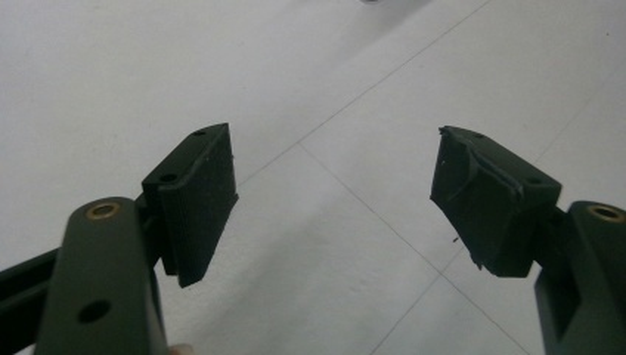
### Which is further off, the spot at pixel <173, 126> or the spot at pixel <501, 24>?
The spot at pixel <501, 24>.

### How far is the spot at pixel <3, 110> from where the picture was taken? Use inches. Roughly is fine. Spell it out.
Seven inches.

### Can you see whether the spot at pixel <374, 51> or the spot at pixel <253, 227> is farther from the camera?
The spot at pixel <374, 51>.

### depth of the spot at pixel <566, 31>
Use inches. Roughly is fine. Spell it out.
Eight inches.

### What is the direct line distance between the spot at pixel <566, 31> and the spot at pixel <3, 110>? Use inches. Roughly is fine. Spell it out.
Fourteen inches.

